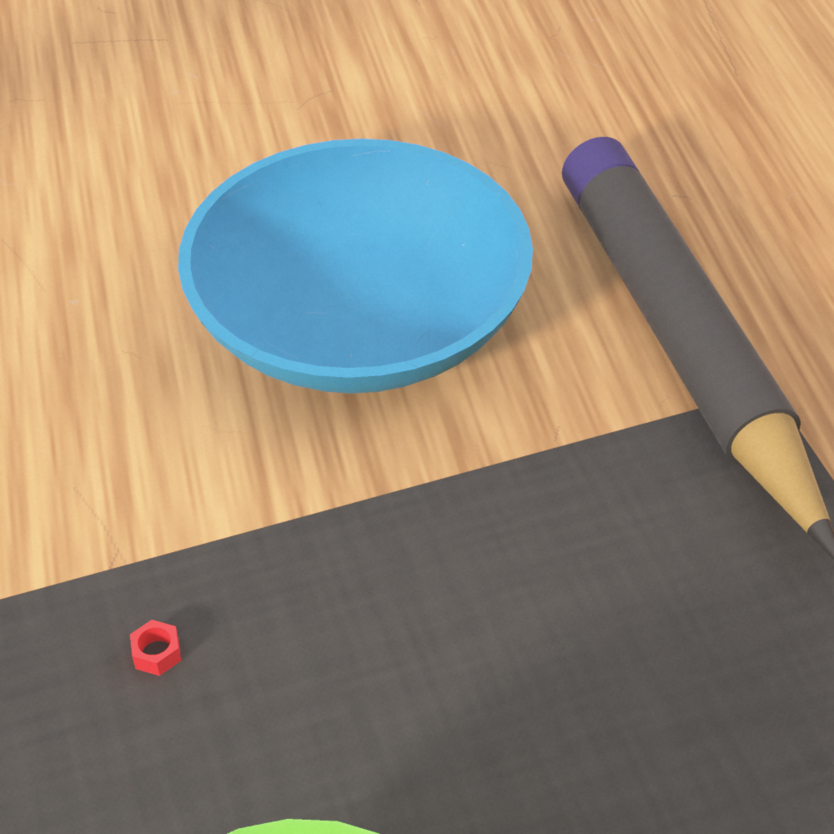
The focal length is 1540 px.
Need to know the nearer one: the nut at (150, 636) or the bowl at (355, 263).
=> the nut
distance from camera to the marker at (696, 330)? No need to be exact.
=> 37 cm
From this vantage point, how far off is point (376, 187)? No need to be exact.
=> 41 cm
How far off is the nut at (150, 636) from the marker at (696, 330)? No need to be exact.
=> 15 cm
Could you estimate how far point (269, 211) is from the camera? No need to be exact.
=> 41 cm
